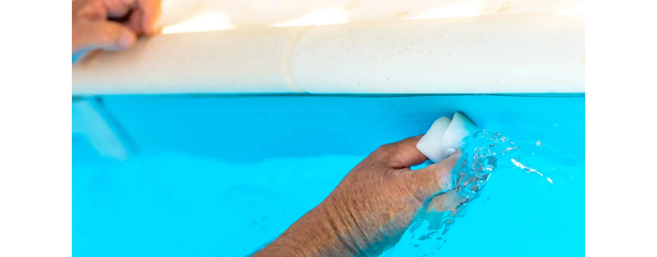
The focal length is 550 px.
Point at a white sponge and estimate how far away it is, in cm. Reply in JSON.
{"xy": [445, 136], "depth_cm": 70.6}
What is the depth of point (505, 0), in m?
0.630
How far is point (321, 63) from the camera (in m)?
0.684
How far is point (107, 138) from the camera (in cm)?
100.6
